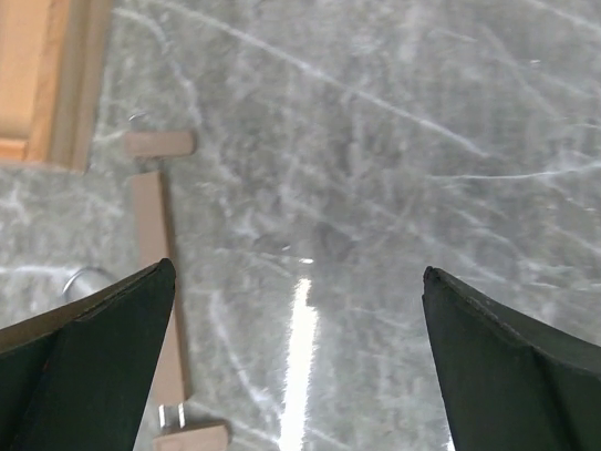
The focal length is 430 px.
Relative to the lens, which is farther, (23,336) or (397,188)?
(397,188)

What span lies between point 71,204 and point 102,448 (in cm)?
33.0

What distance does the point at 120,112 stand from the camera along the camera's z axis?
0.385 meters

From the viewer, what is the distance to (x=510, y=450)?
81 millimetres

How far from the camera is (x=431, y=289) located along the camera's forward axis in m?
0.139

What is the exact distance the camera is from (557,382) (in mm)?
65

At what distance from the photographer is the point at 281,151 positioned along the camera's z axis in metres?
0.360

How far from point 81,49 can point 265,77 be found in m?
0.153

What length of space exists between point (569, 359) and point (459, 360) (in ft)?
0.133

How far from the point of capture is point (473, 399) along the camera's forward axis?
0.331ft

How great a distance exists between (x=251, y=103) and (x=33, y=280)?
0.247m

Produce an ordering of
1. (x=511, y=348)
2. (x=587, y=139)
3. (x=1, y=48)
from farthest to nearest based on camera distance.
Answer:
(x=1, y=48) → (x=587, y=139) → (x=511, y=348)

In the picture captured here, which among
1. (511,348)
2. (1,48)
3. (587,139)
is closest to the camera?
(511,348)

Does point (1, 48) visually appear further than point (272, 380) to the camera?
Yes

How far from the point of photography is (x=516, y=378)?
79mm

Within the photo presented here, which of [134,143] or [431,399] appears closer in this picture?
[431,399]

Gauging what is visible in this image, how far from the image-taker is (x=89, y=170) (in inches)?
15.19

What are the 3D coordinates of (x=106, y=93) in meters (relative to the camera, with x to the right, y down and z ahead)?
(-0.172, -0.117, 0.388)

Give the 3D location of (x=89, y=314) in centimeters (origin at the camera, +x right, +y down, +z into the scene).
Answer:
(-4.8, 2.0, 9.9)

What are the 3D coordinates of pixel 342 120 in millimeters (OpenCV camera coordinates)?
(35, -86, 354)

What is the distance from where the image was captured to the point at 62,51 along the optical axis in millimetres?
341

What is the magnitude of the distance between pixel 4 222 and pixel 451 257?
1.276 feet

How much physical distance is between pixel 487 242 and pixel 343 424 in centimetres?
18.1
